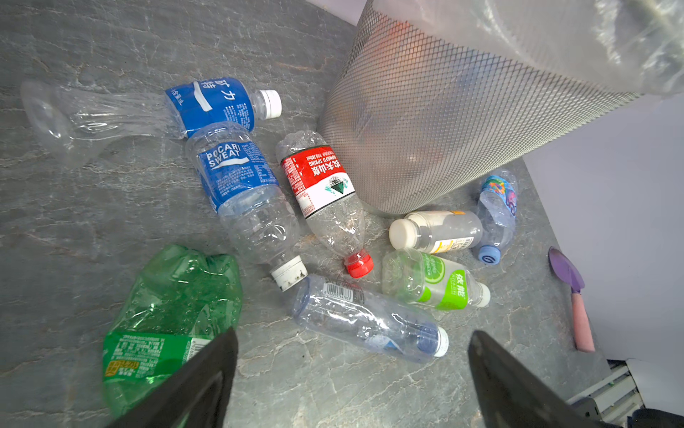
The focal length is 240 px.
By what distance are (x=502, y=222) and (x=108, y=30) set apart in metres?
0.60

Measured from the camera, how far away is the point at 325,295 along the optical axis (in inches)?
8.77

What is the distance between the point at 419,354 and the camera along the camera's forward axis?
10.25 inches

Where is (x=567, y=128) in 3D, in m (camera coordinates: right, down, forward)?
(0.174, -0.061, 0.189)

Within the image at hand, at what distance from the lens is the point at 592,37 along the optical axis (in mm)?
114

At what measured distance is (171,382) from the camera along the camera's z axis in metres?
0.07

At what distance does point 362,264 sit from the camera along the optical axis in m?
0.28

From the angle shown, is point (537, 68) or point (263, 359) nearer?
point (537, 68)

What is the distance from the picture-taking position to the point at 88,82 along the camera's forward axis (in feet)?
0.80

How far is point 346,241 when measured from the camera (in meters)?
0.28

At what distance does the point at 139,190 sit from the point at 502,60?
31.8cm

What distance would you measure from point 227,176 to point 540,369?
54.6cm

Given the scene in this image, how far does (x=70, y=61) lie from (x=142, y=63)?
2.31 inches

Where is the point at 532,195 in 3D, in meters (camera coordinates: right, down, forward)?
(0.496, -0.038, 0.640)

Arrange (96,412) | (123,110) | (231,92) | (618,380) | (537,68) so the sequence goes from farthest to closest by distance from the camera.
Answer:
(618,380), (231,92), (123,110), (96,412), (537,68)

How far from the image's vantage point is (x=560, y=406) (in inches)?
2.38
